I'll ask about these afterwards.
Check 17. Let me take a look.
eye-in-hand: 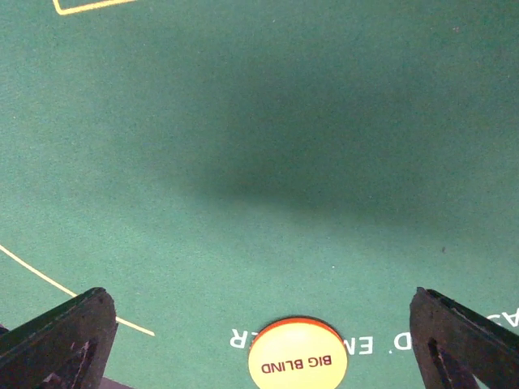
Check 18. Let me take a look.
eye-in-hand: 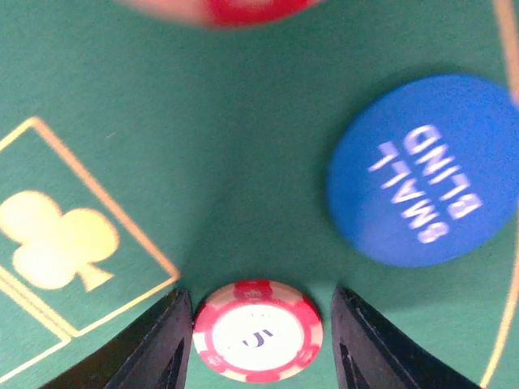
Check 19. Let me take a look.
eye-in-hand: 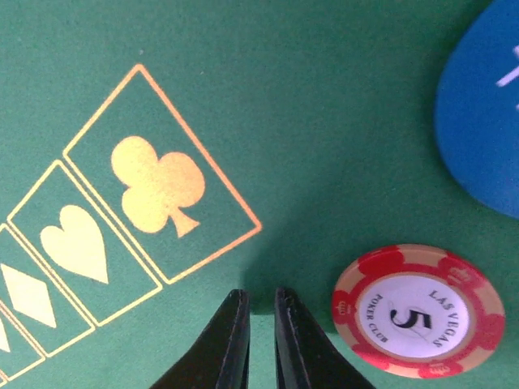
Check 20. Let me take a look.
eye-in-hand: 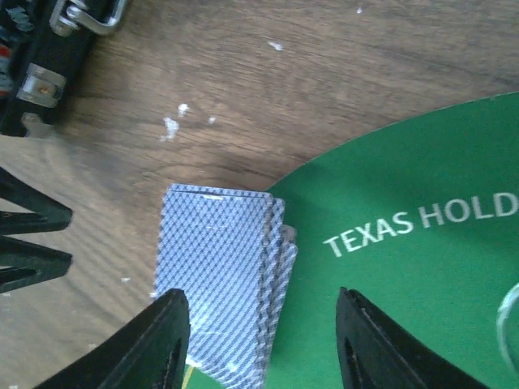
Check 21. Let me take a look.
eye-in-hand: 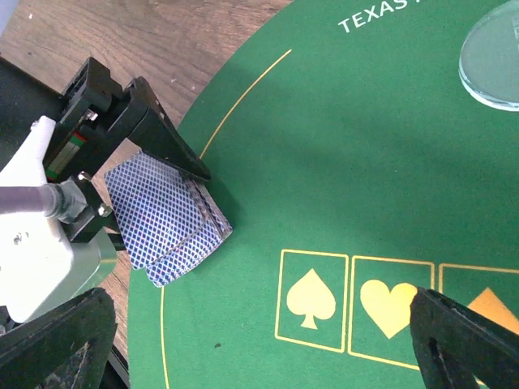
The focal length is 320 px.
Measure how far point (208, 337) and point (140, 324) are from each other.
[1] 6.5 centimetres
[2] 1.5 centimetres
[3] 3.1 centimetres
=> 1
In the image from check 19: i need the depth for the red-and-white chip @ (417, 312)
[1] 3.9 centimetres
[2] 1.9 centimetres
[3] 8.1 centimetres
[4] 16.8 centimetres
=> 3
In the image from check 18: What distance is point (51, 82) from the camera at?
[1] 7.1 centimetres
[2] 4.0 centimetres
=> 1
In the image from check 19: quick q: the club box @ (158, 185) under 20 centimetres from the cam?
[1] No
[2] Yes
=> 2
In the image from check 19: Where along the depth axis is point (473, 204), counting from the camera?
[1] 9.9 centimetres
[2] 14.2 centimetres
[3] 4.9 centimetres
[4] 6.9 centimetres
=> 4
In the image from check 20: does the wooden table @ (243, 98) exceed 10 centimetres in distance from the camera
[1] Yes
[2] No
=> 1
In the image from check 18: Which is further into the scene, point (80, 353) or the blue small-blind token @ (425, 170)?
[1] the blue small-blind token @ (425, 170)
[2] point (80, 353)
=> 2
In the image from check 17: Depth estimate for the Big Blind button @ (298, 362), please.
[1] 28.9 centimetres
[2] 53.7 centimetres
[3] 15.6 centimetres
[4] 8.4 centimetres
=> 3
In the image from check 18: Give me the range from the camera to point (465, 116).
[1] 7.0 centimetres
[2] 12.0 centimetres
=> 1
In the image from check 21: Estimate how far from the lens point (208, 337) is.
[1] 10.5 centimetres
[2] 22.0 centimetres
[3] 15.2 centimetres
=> 2
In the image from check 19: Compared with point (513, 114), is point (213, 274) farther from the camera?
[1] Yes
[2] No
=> 1
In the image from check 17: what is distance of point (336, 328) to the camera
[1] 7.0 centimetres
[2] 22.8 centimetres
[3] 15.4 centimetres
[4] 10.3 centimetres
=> 3
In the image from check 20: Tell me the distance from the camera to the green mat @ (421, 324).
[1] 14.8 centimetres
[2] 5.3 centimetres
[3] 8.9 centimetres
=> 1
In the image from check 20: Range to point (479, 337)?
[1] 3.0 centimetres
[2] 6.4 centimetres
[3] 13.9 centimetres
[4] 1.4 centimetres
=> 3
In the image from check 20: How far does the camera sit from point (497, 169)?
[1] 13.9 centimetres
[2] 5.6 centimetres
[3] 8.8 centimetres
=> 1
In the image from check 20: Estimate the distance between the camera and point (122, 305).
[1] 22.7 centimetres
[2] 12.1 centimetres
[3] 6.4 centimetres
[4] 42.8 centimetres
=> 1
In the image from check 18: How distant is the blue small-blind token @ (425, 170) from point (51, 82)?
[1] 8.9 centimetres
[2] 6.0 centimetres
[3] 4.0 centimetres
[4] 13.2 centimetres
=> 1
